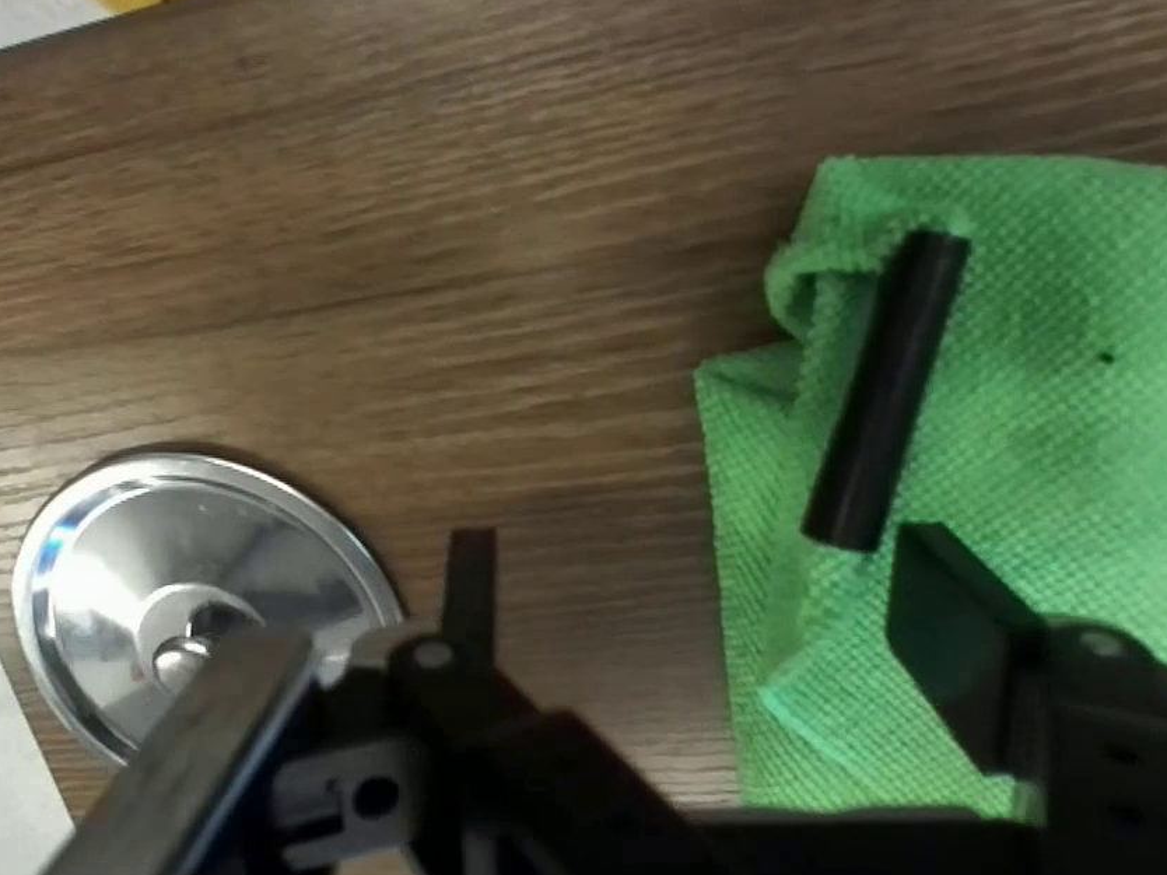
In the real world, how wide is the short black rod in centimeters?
1.2 centimetres

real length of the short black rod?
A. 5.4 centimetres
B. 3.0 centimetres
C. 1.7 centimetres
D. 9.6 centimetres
A

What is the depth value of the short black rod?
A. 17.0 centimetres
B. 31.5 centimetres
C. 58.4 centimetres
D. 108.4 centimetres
A

